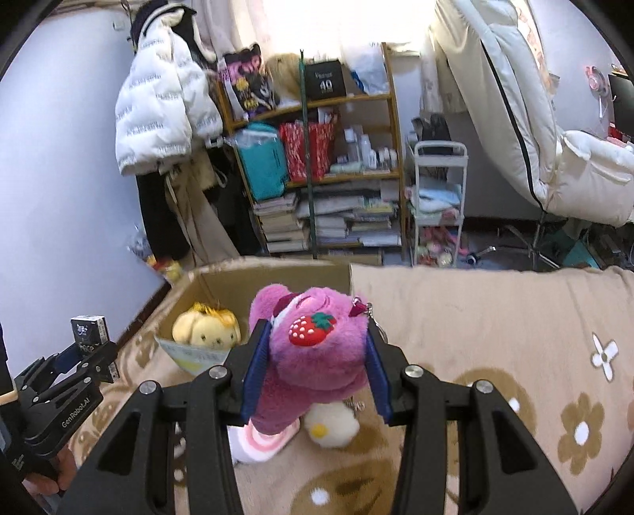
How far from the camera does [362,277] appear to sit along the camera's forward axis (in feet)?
1.50

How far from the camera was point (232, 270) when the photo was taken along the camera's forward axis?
347 millimetres

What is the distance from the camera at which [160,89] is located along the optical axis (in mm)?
555

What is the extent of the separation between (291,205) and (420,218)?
1.765ft

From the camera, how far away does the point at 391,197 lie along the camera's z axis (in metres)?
1.02

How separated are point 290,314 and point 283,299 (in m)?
0.02

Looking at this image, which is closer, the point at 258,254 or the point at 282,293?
the point at 282,293

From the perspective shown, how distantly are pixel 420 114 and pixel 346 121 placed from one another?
355mm

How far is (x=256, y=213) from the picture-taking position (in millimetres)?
1076

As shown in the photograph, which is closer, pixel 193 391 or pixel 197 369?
pixel 193 391

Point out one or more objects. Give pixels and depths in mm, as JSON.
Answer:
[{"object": "yellow plush", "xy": [206, 328], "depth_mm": 307}, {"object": "pink plush bear", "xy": [313, 357], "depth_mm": 97}, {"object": "white fluffy plush", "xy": [330, 426], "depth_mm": 212}, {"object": "pink-swirl cushion", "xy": [261, 439], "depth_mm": 194}]

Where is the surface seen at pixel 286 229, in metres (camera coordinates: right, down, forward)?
(-0.135, -0.154, 1.122)

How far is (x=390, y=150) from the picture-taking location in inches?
36.25

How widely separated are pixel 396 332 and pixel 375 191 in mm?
823

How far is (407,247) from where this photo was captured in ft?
3.69

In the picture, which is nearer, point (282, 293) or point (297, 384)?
point (297, 384)

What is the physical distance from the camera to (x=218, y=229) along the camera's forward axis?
1080mm

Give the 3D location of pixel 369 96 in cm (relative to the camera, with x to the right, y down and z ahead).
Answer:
(19.5, -61.3, 73.3)
